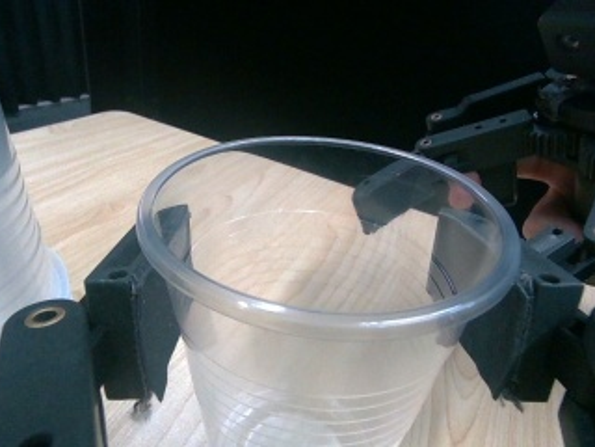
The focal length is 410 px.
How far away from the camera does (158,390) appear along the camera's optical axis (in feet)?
0.270

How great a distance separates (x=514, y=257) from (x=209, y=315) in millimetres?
54

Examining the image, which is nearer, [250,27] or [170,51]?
[250,27]

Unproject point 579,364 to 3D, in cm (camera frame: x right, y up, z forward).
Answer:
(4.7, -2.4, 7.0)

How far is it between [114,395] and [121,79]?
1.568m

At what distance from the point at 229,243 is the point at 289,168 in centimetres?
2.8

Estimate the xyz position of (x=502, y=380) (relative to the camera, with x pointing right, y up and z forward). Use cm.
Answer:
(4.0, -3.0, 8.0)

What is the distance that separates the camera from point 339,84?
0.913 m

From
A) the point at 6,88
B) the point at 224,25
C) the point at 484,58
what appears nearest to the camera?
the point at 484,58

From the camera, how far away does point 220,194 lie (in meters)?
0.105

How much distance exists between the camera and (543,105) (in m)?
0.179

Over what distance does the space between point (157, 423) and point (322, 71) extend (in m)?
0.879

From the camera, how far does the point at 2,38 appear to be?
1796mm

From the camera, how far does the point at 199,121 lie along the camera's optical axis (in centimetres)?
125.0

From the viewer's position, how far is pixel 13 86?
192.3cm

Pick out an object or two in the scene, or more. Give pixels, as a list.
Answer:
- clear plastic cup (318,308)

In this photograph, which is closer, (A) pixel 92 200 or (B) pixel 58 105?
(A) pixel 92 200

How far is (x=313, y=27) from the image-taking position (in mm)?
920
